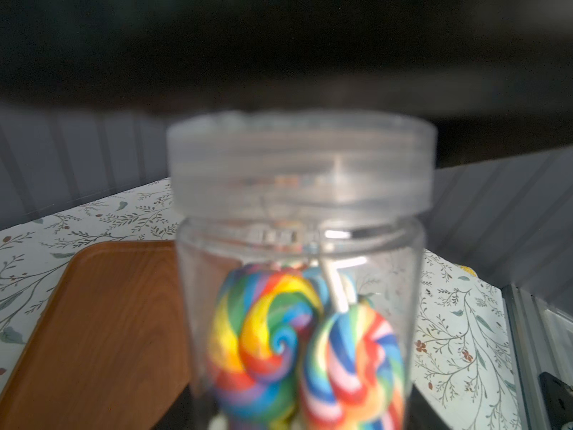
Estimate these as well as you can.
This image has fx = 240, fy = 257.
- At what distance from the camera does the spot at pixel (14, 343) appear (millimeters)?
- 262 millimeters.
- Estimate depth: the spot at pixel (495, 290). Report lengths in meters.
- 0.485 meters.
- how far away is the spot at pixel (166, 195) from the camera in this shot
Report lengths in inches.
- 19.5 inches.
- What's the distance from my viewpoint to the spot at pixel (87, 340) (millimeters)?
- 273 millimeters.
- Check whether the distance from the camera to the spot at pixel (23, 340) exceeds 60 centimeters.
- No.
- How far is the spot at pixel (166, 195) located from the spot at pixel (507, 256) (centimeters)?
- 73.2 centimeters.
